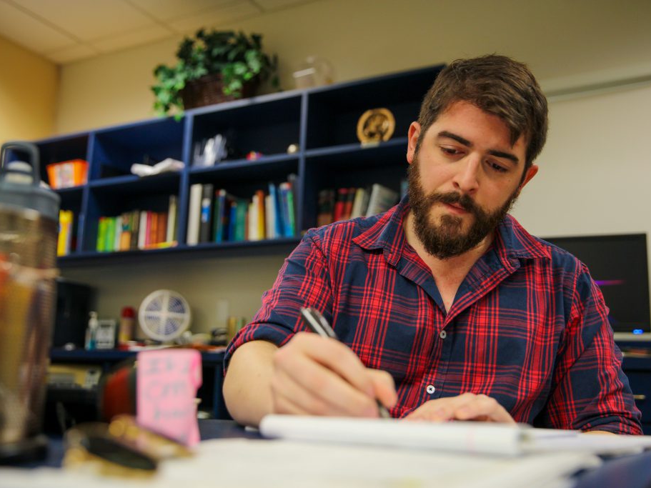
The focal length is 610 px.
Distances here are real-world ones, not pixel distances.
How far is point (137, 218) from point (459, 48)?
197 centimetres

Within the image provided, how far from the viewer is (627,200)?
2597 mm

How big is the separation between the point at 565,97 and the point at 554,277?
1893 millimetres

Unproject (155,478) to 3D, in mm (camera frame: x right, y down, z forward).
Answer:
(-97, 134, 350)

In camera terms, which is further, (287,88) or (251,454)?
(287,88)

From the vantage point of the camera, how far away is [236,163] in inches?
122

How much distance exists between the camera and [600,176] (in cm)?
267

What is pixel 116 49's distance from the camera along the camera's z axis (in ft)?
13.4

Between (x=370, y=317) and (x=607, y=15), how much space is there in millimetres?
2314

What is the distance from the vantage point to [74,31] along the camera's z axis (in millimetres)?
3864

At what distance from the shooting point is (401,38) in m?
3.21

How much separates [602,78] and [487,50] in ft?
1.84

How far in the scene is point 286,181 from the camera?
10.8ft

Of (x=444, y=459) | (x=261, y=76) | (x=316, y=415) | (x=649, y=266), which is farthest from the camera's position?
(x=261, y=76)

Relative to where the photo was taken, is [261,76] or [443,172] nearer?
[443,172]

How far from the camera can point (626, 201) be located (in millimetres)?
2601

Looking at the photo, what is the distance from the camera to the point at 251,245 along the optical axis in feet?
10.0

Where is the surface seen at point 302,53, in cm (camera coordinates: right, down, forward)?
(-13, -107, 343)

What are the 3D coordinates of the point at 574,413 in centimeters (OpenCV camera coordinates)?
(43, 29, 105)

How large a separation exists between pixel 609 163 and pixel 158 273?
2.46 m

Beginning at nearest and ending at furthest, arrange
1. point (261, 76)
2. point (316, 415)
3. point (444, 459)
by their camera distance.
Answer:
point (444, 459), point (316, 415), point (261, 76)

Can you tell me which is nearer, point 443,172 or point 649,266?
point 443,172

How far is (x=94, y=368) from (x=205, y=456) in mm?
2943
